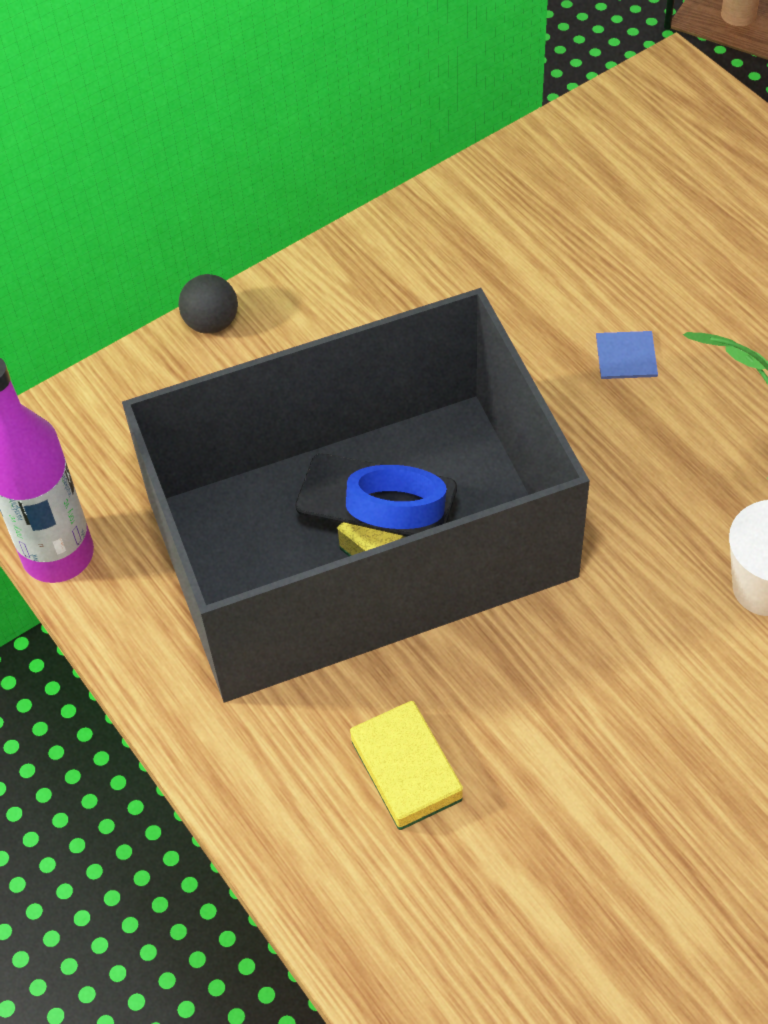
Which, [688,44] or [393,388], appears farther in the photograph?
[688,44]

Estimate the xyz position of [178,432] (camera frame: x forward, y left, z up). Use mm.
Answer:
(1677, 208, 80)

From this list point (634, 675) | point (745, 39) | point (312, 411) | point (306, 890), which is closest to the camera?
point (306, 890)

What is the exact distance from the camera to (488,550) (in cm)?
157.7

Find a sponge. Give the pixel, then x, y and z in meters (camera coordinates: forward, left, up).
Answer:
[406,765], at (1.544, -0.021, -0.236)

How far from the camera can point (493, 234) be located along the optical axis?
1955mm

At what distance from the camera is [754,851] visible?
1513 millimetres

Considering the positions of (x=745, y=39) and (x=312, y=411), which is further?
(x=745, y=39)

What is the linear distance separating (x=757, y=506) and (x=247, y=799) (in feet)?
1.865

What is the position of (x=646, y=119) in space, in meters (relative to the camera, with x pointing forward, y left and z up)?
(2.054, -0.325, 0.486)

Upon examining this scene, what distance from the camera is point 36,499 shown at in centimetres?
158.6

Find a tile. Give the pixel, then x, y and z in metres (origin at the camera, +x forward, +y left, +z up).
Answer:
(626, 355), at (1.839, -0.269, 0.173)

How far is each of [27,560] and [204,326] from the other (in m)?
0.346

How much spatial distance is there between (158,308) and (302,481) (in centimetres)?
64.9

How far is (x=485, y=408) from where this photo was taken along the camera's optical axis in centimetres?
179.7

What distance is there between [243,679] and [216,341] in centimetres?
45.6

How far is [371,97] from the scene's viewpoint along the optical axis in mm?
2287

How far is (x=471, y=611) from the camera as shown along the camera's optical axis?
65.29 inches

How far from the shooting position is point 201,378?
1.631m
